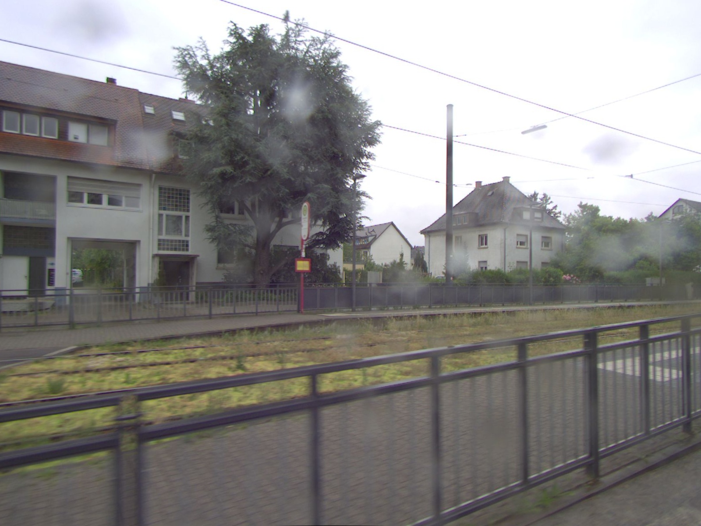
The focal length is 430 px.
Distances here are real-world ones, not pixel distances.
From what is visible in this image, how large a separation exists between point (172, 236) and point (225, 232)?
161 inches

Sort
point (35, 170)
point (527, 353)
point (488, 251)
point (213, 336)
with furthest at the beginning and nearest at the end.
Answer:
1. point (488, 251)
2. point (35, 170)
3. point (213, 336)
4. point (527, 353)

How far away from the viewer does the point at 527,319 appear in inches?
565

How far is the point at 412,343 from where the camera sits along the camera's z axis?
9277 millimetres

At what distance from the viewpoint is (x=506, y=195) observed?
164 feet

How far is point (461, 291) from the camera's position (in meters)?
18.0

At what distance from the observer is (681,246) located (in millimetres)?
42846

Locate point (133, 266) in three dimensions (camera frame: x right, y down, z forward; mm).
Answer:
(-12390, 177, 24193)

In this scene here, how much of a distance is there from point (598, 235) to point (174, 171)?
39.1 metres

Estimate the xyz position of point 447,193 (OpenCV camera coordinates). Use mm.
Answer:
(5705, -3919, 25858)

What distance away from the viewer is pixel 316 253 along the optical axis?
25.1 metres

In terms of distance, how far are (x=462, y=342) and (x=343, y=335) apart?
273 cm

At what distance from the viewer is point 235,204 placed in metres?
24.6

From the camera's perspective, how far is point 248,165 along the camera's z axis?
17710 mm

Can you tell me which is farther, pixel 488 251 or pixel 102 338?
pixel 488 251

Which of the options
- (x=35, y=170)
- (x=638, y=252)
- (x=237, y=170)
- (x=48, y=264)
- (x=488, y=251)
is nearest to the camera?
(x=237, y=170)

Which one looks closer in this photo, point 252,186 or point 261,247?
point 252,186

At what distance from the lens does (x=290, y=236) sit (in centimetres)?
2623

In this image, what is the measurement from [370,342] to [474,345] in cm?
216

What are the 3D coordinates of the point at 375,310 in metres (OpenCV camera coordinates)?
(0.74, 1.39, 13.12)

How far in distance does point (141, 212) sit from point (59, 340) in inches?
566

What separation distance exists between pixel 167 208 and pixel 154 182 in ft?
4.65

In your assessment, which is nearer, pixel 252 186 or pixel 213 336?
pixel 213 336
